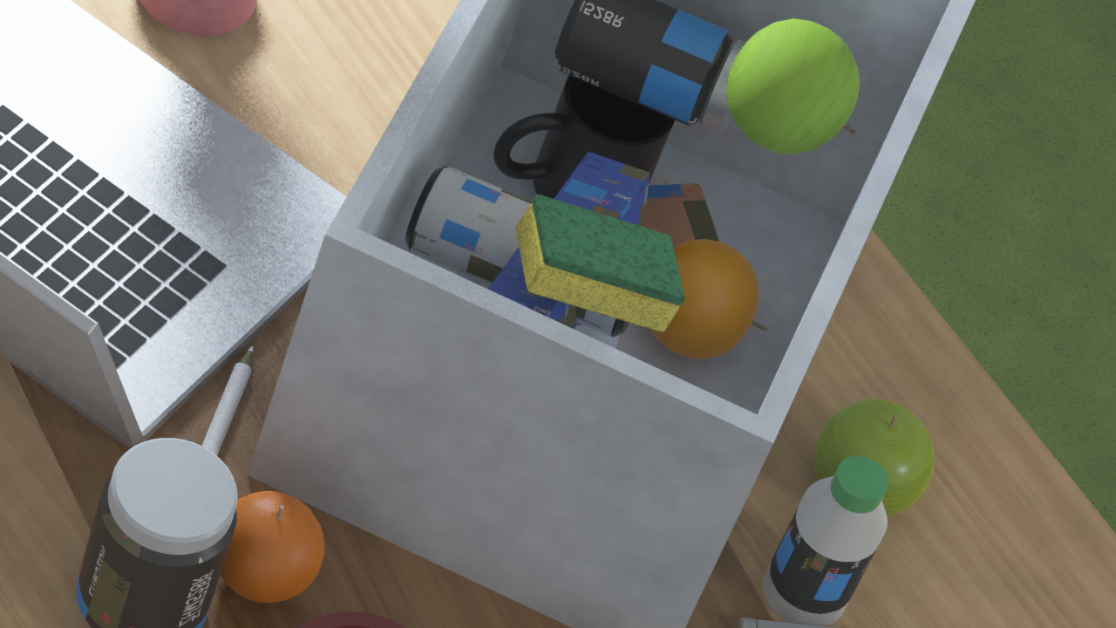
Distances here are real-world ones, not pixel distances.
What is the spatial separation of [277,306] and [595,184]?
0.201 meters

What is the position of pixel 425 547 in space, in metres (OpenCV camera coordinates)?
(-0.075, 0.131, 2.455)

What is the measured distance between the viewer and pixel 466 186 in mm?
2464

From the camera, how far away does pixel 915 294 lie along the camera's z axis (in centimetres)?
267.5

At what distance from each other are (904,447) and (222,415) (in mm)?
392

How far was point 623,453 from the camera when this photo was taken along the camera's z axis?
233.6 centimetres

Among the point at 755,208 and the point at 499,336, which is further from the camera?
the point at 755,208

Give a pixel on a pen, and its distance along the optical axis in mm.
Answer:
(228, 404), 2482 mm

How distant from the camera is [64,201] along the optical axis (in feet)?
8.331

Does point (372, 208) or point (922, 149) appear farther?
point (922, 149)

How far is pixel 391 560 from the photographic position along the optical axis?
245.6 cm

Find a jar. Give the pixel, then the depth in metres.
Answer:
[158, 538], 2.294 metres

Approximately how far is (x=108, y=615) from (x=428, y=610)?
0.191m

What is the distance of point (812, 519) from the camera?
2.441 m

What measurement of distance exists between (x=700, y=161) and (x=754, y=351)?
146mm

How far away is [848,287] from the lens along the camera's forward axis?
266.5 cm

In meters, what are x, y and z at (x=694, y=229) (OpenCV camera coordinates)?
(0.083, -0.051, 2.656)

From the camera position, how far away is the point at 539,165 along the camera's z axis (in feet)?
8.606
